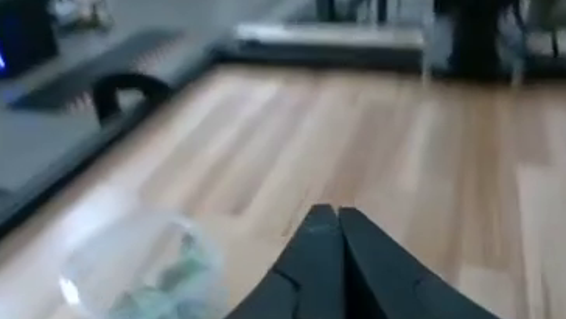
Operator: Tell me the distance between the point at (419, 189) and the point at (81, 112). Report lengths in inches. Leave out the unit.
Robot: 100.1
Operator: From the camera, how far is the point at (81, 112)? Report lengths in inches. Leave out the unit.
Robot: 106.2
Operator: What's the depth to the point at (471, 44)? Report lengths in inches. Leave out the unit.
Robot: 24.9
